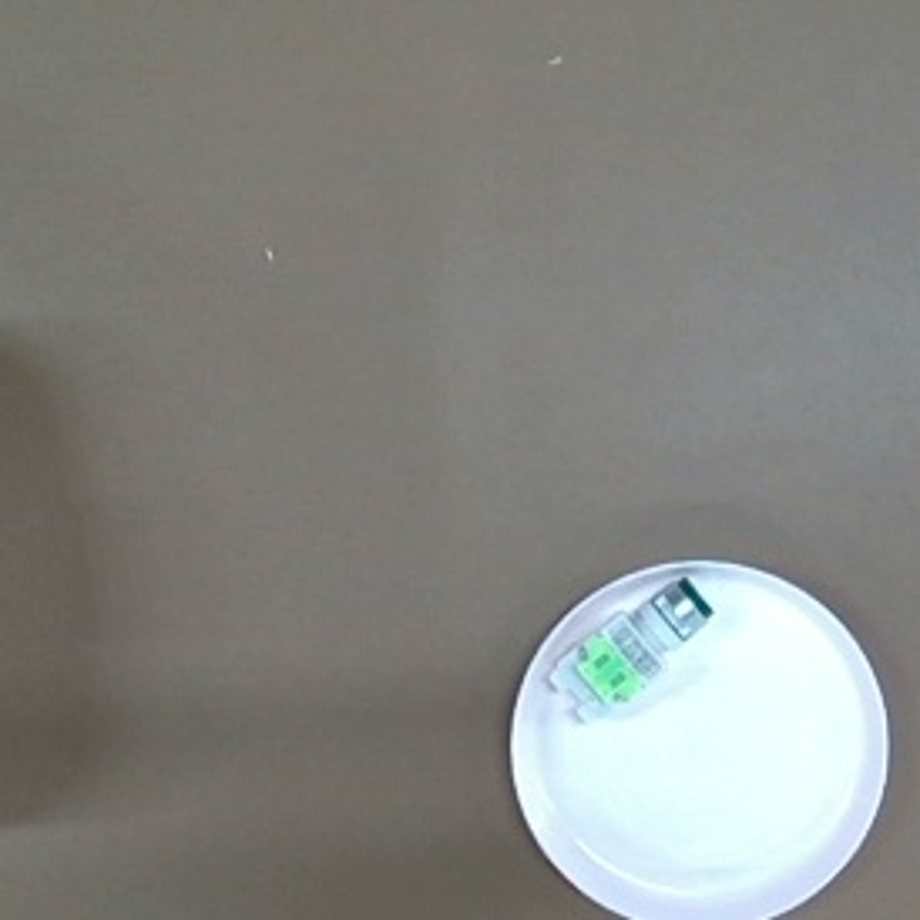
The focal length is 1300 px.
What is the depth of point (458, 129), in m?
0.63
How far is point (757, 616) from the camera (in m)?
0.64
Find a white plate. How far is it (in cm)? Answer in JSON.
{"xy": [760, 827], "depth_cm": 65.2}
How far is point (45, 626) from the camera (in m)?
0.66
